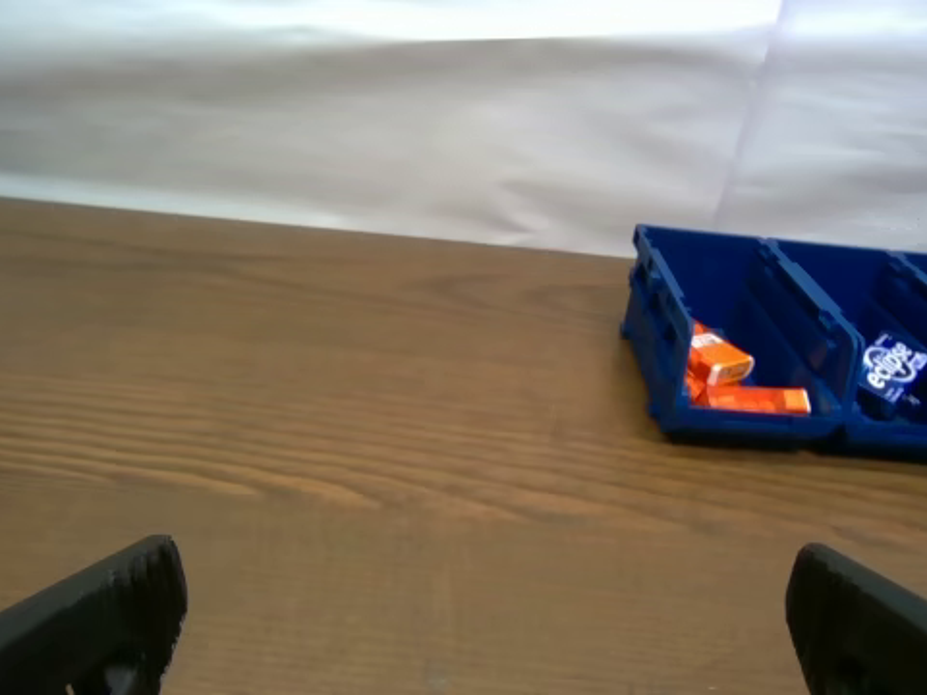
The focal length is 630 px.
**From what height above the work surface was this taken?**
Approximately 0.245 m.

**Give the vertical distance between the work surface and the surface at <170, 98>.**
Approximately 0.107 m.

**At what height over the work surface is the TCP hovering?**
Approximately 0.163 m.

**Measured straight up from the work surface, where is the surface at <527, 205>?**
Approximately 0.043 m.

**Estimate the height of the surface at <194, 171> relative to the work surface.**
Approximately 0.042 m.

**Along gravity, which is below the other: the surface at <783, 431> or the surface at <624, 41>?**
The surface at <783, 431>.

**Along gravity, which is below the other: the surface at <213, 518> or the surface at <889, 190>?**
The surface at <213, 518>.

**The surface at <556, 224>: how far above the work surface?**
Approximately 0.027 m.

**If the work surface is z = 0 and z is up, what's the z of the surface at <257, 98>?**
Approximately 0.114 m.

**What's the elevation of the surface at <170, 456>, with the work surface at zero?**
Approximately 0.000 m.

